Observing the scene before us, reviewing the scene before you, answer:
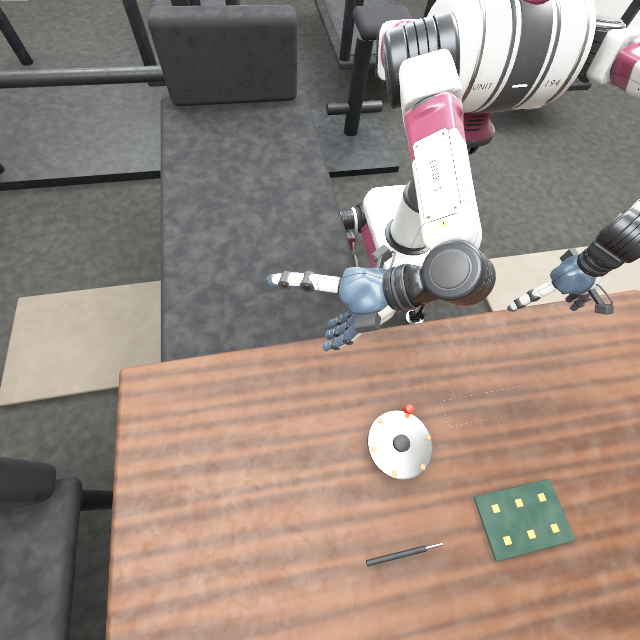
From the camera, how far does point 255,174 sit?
56.00 inches

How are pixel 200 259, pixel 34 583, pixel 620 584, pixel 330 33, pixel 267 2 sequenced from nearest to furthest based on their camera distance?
pixel 620 584, pixel 34 583, pixel 200 259, pixel 330 33, pixel 267 2

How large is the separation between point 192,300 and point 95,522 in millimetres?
998

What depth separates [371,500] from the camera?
0.817 meters

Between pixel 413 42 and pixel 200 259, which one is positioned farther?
pixel 200 259

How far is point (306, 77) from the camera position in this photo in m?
2.792

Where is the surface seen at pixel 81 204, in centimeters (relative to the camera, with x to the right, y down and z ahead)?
(-139.7, -67.7, 207.4)

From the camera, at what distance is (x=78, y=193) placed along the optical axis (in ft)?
6.920

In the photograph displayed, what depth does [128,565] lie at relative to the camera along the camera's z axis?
28.81 inches

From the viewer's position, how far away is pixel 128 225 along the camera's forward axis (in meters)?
2.030

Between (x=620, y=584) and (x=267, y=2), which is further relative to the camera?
(x=267, y=2)

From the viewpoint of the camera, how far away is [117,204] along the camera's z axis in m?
2.093

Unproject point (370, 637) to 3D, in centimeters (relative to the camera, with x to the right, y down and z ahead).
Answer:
(10.1, 63.4, 70.7)

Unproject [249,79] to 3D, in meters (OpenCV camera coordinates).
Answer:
(-0.302, -1.029, 1.515)

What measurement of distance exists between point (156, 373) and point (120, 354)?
35.75 inches

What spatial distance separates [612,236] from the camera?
605 mm

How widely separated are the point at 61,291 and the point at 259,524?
1.687 metres

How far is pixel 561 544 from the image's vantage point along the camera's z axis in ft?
2.640

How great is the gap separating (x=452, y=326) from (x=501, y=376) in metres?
0.187

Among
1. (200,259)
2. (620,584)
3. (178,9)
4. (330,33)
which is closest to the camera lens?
(620,584)

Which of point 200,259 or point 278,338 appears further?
point 200,259

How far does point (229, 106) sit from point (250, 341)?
1163mm

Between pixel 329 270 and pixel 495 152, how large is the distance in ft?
6.787
